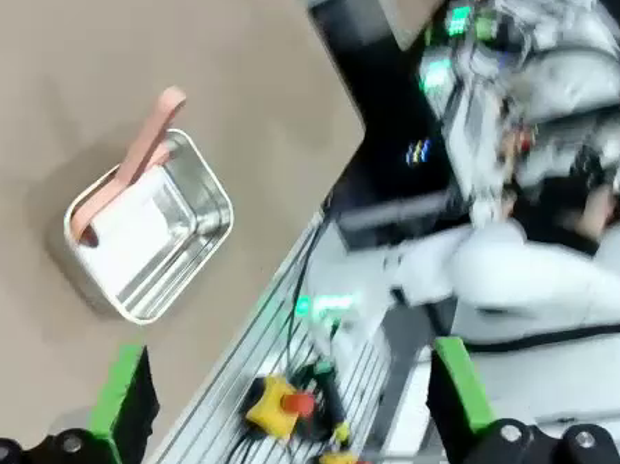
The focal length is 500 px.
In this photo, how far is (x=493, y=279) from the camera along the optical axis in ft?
2.424

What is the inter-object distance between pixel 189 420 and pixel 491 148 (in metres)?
2.004

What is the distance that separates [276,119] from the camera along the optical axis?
2.369 ft

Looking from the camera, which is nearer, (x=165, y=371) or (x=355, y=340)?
(x=165, y=371)

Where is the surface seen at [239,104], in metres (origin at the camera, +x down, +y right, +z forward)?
(-0.171, -0.094, 0.656)

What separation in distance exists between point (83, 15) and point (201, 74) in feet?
0.584

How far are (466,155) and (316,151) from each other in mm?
1311

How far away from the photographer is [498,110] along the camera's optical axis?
249.0cm

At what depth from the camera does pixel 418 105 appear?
172.5 centimetres

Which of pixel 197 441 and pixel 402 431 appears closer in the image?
pixel 197 441

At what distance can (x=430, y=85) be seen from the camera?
1.743 metres

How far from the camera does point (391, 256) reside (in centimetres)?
88.2

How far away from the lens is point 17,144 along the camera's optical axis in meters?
0.387

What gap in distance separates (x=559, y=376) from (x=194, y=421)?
76.38 inches

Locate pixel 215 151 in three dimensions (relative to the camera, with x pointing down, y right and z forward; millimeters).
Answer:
(-98, -115, 602)

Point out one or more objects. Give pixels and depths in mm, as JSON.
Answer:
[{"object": "pan", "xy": [150, 226], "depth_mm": 500}]

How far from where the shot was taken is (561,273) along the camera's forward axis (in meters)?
0.710

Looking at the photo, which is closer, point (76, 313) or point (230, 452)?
point (76, 313)
